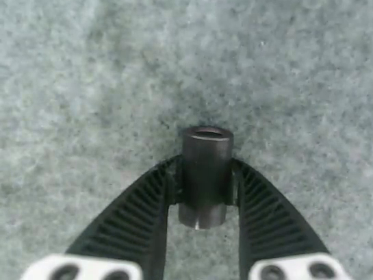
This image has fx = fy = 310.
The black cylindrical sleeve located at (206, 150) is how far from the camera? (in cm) 10.6 cm.
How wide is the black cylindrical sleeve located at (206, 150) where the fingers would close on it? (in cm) 1.8 cm.
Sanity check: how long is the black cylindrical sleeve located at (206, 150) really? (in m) 0.037 m.
